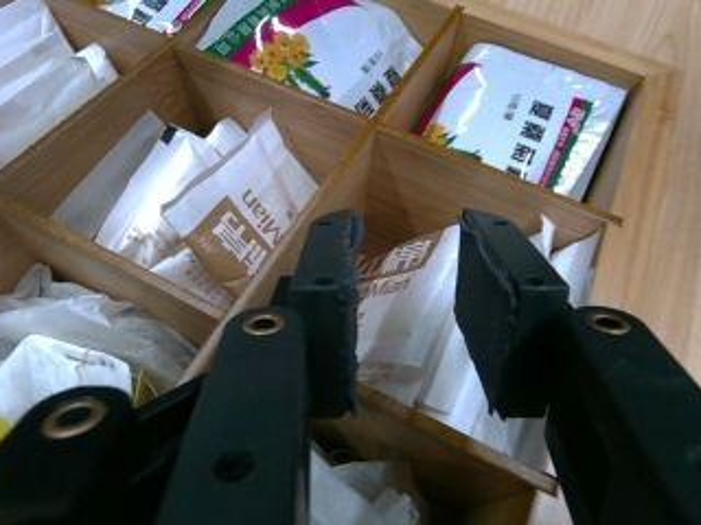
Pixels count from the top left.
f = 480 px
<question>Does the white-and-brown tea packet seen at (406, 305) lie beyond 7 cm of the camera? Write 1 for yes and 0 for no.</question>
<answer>1</answer>
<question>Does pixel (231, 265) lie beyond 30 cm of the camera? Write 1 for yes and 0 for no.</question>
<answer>0</answer>
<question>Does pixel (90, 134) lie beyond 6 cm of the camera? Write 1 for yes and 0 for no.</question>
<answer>1</answer>
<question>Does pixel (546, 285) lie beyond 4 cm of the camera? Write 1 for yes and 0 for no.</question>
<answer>1</answer>
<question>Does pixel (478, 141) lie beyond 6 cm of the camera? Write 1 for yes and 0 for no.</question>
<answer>1</answer>
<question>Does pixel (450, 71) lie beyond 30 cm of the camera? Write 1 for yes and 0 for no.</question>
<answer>0</answer>
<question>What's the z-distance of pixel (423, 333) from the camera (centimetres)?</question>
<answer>11.0</answer>
